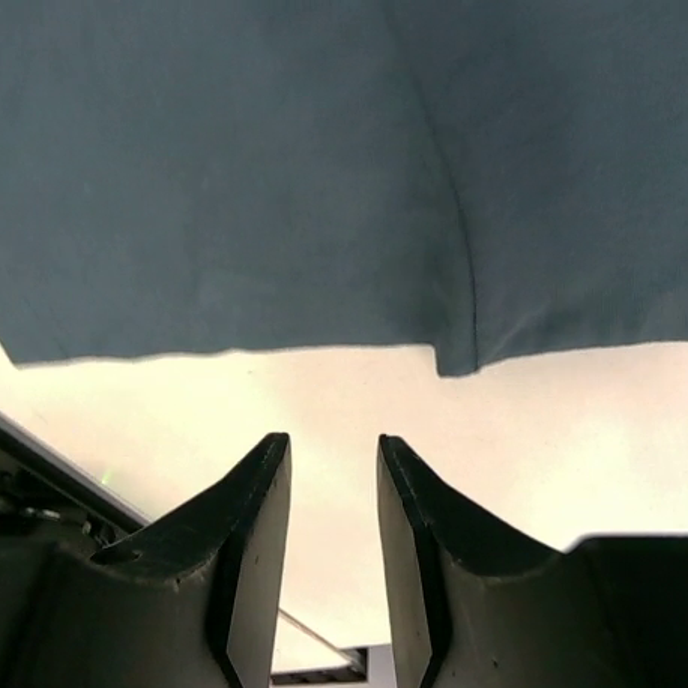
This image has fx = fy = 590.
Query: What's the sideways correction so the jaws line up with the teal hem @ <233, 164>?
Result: 2.8 cm to the left
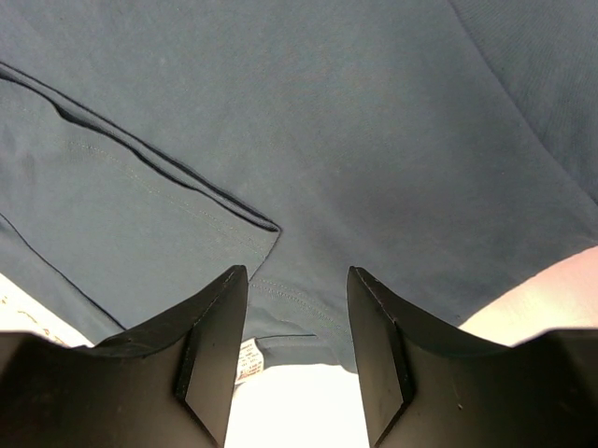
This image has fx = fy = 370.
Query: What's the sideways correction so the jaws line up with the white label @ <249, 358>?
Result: 3.5 cm to the left
